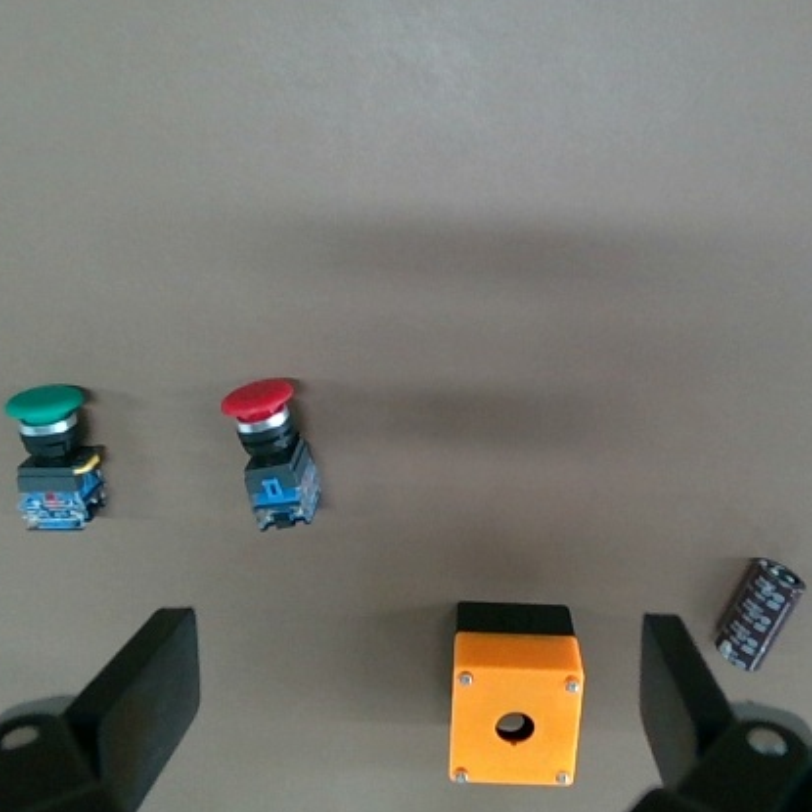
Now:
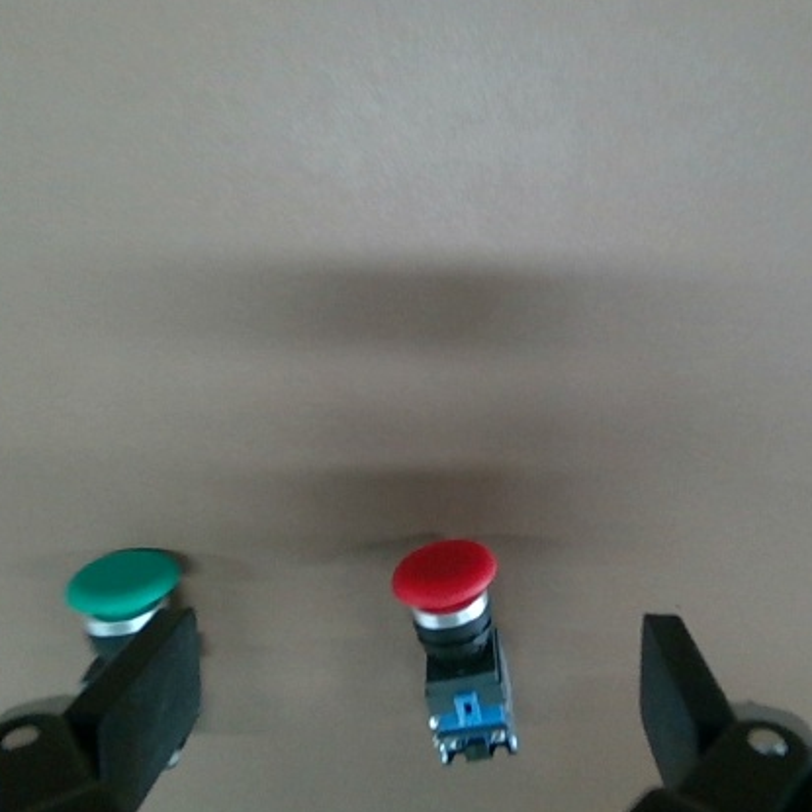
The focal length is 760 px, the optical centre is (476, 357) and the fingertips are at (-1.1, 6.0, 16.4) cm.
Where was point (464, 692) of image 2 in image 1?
[269, 477]
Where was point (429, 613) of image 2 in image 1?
[244, 422]
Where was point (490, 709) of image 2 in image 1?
[288, 490]
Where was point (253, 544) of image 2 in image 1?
[146, 387]
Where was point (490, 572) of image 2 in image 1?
[288, 394]
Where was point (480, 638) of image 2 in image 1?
[281, 441]
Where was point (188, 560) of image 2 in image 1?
[94, 393]
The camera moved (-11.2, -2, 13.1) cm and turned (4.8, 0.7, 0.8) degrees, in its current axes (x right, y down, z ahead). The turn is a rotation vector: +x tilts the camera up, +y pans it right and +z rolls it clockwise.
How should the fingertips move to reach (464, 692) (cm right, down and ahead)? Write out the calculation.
Match in image 1: (269, 477)
Lens distortion: small
Corrected for the turn = (269, 477) rotated by (-4.8, -0.7, -0.8) degrees = (258, 547)
Shift in x = 258 - 464 = -206 px
Pixels from centre = 258 - 476 = -218 px
Depth = (focal length * move right - pixels from centre * move ahead) / shift = (760 * (-11.2) - (-218) * 13.1) / (-206) = (-8512 - (-2855.8)) / (-206) = -5656.2 / (-206) = 27.5 cm
Right of the camera = (x - centre x) * depth / focal length = (464 - 476) * 27.5 / 760 = -0.4 cm
Down from the camera = (y - centre y) * depth / focal length = (692 - 357) * 27.5 / 760 = 12.1 cm
From the fingertips = (right, down, depth) - fingertips = (-0.4, 12.1, 27.5) - (-1.1, 6.0, 16.4) = (0.7, 6.1, 11.1) cm
Is that point where the fingertips would close? no
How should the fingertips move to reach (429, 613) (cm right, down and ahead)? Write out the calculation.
Match in image 1: (244, 422)
Lens distortion: small
Corrected for the turn = (244, 422) rotated by (-4.8, -0.7, -0.8) degrees = (233, 490)
Shift in x = 233 - 429 = -196 px
Pixels from centre = 233 - 476 = -243 px
Depth = (focal length * move right - pixels from centre * move ahead) / shift = (760 * (-11.2) - (-243) * 13.1) / (-196) = (-8512 - (-3183.3)) / (-196) = -5328.7 / (-196) = 27.2 cm
Right of the camera = (x - centre x) * depth / focal length = (429 - 476) * 27.2 / 760 = -1.7 cm
Down from the camera = (y - centre y) * depth / focal length = (613 - 357) * 27.2 / 760 = 9.2 cm
From the fingertips = (right, down, depth) - fingertips = (-1.7, 9.2, 27.2) - (-1.1, 6.0, 16.4) = (-0.6, 3.2, 10.8) cm
Is that point where the fingertips would close? no
